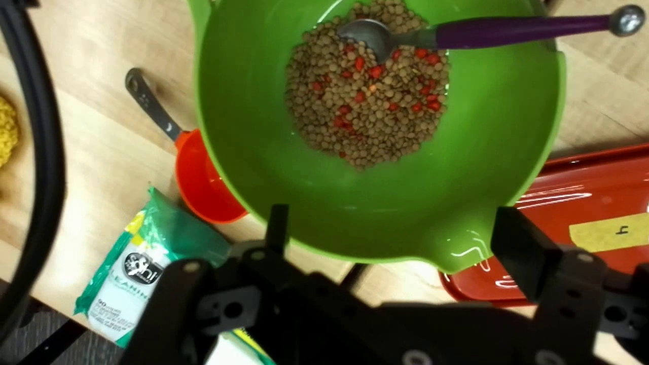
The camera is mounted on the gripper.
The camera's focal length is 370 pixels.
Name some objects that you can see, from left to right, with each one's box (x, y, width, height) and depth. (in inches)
1. yellow sponge: [0, 97, 18, 70], 12.6 in
2. green plastic package: [75, 187, 155, 160], 12.7 in
3. orange measuring cup: [125, 68, 122, 156], 11.6 in
4. green mixing bowl: [190, 0, 375, 273], 9.8 in
5. purple handled spoon: [337, 5, 308, 59], 7.1 in
6. red tray: [441, 143, 208, 164], 10.5 in

